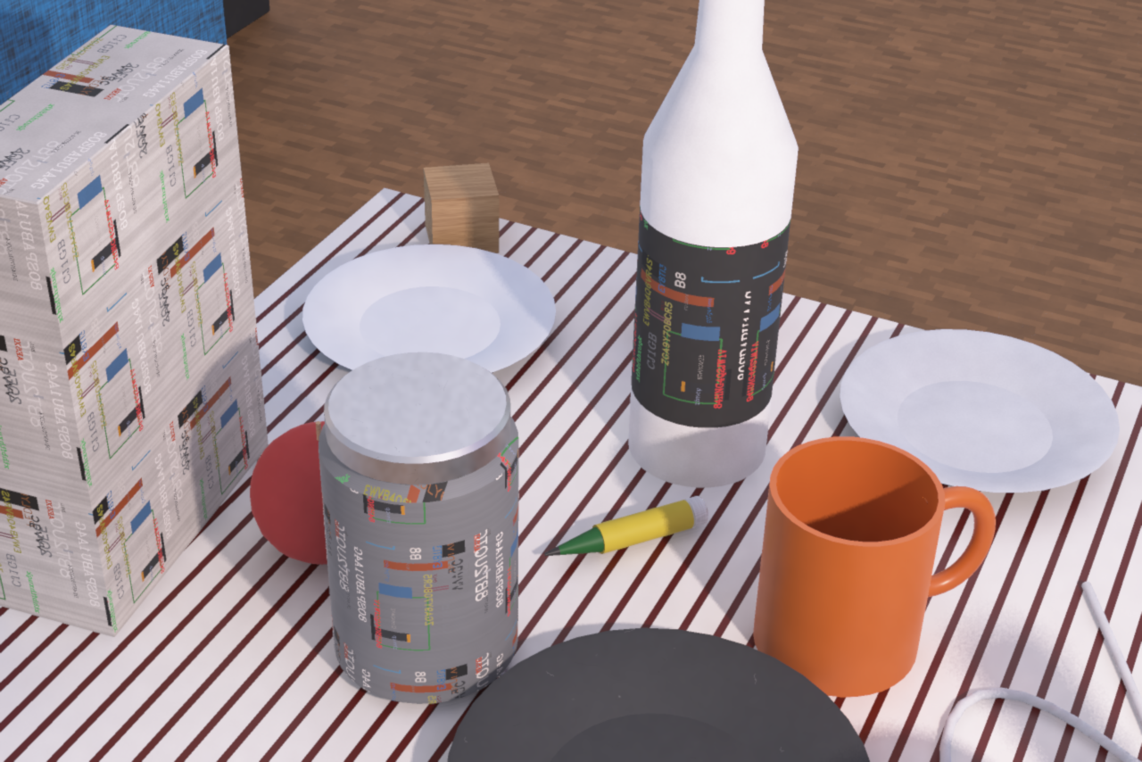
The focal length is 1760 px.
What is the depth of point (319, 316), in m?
1.047
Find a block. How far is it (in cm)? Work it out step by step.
Location: (461, 206)
Edges: (461, 165), (461, 245)
Apparent size = 245 - 165 = 80 px
Actual size ≈ 5.3 cm
Distance = focal length * actual size / apparent size = 1760 * 5.3 / 80 = 116.6 cm
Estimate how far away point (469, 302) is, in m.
1.078
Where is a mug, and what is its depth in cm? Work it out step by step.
Location: (855, 587)
Edges: (782, 661), (914, 457)
Apparent size = sqrt((914 - 782)^2 + (661 - 457)^2) = 243 px
Actual size ≈ 11.3 cm
Distance = focal length * actual size / apparent size = 1760 * 11.3 / 243 = 81.8 cm
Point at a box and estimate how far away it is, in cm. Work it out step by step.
Location: (120, 323)
Edges: (134, 28), (134, 612)
Apparent size = 612 - 28 = 584 px
Actual size ≈ 27.9 cm
Distance = focal length * actual size / apparent size = 1760 * 27.9 / 584 = 84.1 cm
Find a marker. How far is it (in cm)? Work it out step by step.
Location: (637, 528)
Edges: (544, 554), (706, 508)
Apparent size = sqrt((706 - 544)^2 + (554 - 508)^2) = 168 px
Actual size ≈ 8.9 cm
Distance = focal length * actual size / apparent size = 1760 * 8.9 / 168 = 93.2 cm
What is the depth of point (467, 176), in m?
1.128
